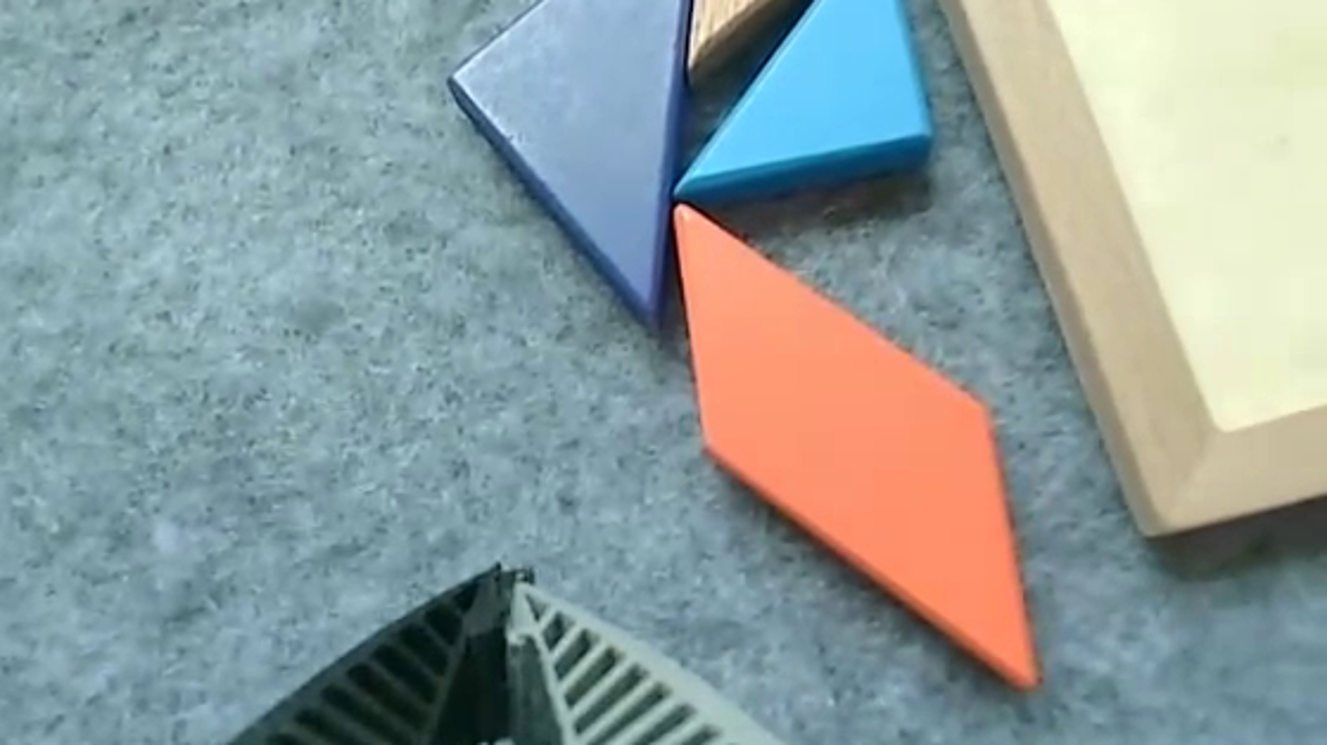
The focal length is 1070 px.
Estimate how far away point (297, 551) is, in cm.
15.8
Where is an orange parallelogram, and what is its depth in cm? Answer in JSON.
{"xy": [839, 428], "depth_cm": 13.5}
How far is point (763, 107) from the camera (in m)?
0.144
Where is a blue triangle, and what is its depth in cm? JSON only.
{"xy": [575, 91], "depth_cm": 15.0}
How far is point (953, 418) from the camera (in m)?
0.133
